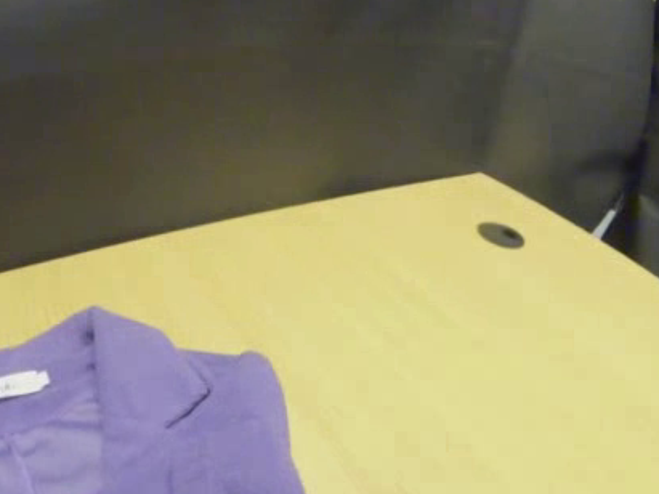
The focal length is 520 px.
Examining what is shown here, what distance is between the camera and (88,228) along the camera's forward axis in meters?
0.451

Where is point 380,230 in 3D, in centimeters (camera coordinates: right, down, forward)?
(5.7, -2.1, 56.3)

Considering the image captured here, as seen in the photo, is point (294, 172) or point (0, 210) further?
point (294, 172)

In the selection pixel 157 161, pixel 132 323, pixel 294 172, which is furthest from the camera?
pixel 294 172

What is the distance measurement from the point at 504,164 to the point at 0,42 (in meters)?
0.644

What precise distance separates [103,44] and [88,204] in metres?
0.171

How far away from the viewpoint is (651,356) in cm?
41.7

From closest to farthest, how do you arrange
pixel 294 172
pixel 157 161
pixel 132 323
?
1. pixel 132 323
2. pixel 157 161
3. pixel 294 172

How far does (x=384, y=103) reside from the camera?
21.71 inches

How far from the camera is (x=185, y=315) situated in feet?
1.297

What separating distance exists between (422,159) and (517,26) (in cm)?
24.7

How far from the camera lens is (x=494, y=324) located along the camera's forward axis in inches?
17.03

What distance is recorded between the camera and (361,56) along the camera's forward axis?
501 millimetres

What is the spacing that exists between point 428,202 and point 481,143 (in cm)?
13.1

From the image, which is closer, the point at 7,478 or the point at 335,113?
the point at 7,478

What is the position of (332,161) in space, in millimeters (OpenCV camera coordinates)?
(6, -108, 565)

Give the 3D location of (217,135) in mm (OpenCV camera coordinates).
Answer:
(-104, -123, 475)

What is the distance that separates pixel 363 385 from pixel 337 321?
7.8cm

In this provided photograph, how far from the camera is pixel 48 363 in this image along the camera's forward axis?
0.310m

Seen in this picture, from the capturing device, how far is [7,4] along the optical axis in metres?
0.308

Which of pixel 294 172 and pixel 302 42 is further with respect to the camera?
pixel 294 172

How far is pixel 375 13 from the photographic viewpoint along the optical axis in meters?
0.479
